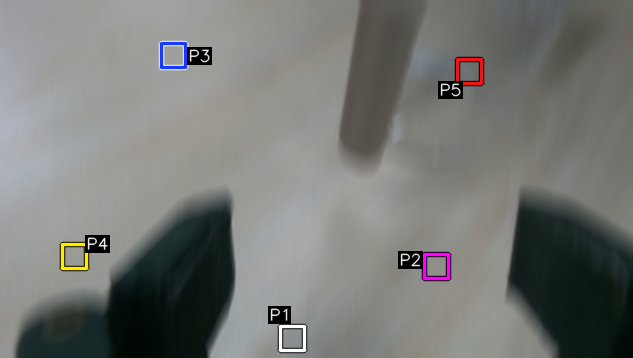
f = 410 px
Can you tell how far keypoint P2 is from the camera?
about 14.8cm
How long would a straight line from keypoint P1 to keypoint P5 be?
about 11.0cm
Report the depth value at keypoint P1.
about 13.0cm
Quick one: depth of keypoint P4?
about 14.4cm
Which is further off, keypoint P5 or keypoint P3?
keypoint P3
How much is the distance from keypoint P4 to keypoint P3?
about 11.8cm
